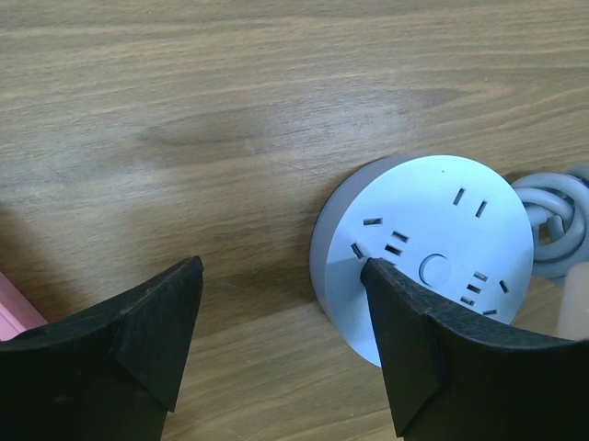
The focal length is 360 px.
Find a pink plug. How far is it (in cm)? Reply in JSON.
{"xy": [19, 316], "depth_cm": 12.4}
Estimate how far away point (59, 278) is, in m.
0.15
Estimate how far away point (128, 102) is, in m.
0.14
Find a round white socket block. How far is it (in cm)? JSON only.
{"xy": [440, 216], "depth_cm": 15.3}
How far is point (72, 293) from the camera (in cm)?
15.1
